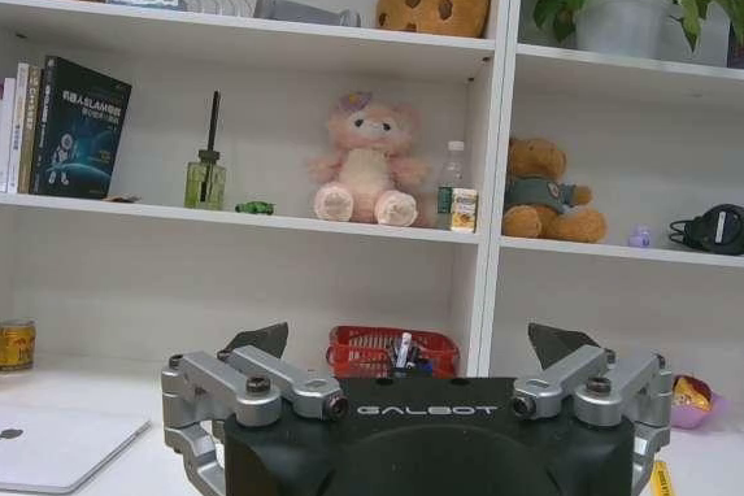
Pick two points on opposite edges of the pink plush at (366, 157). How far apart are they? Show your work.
Actual size ≈ 18.6 cm
Edge pixels: (331, 154), (424, 162)
Apparent size = √((424 - 331)² + (162 - 154)²) = 93 px
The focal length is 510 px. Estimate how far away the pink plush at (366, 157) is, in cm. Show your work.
Distance from the camera = focal length · actual size / apparent size = 510 · 18.6 / 93 = 102.0 cm
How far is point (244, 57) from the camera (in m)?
1.053
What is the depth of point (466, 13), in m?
0.959
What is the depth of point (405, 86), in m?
1.125
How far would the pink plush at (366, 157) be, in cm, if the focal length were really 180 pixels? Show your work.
Distance from the camera = focal length · actual size / apparent size = 180 · 18.6 / 93 = 36.0 cm
